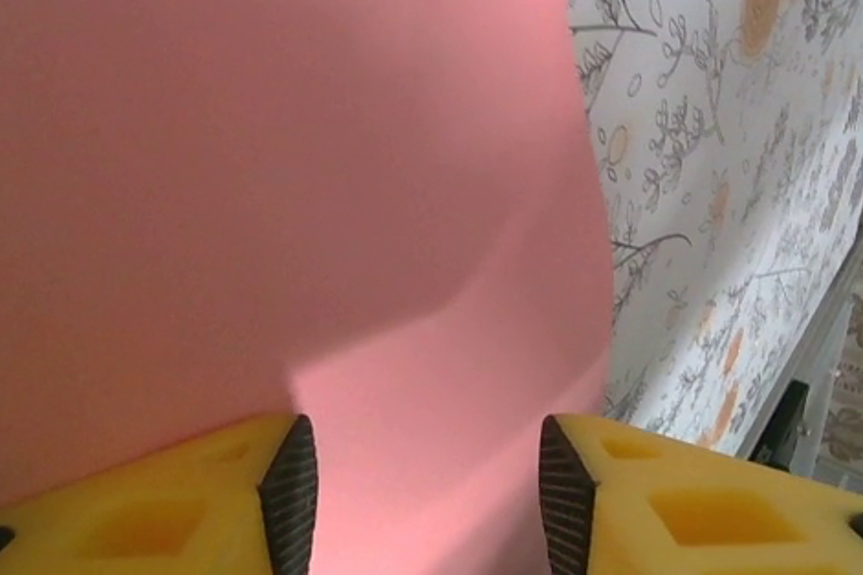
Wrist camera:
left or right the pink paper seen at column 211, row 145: Left
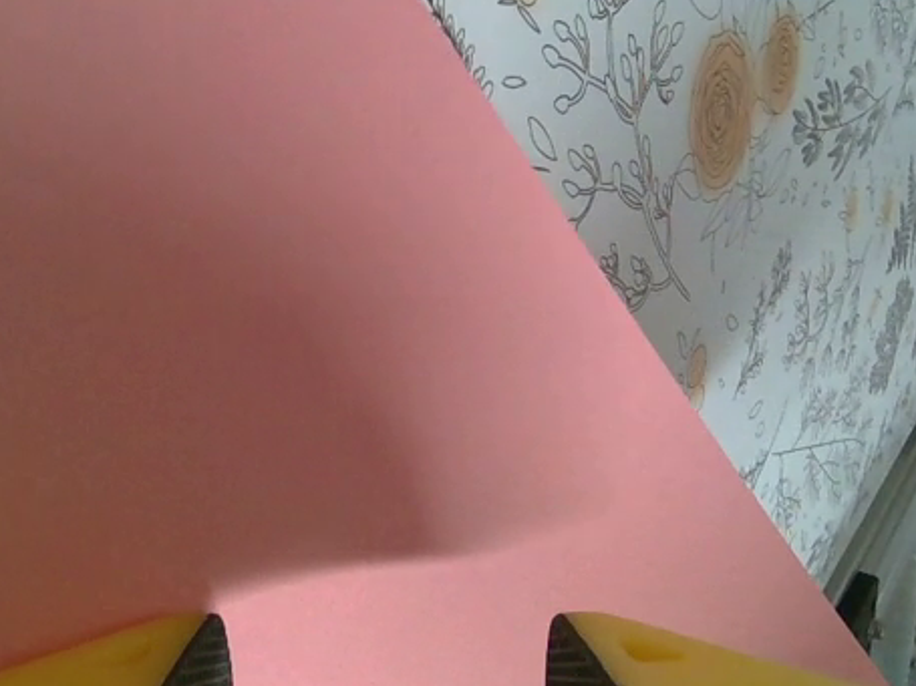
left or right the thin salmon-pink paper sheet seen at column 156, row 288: Left
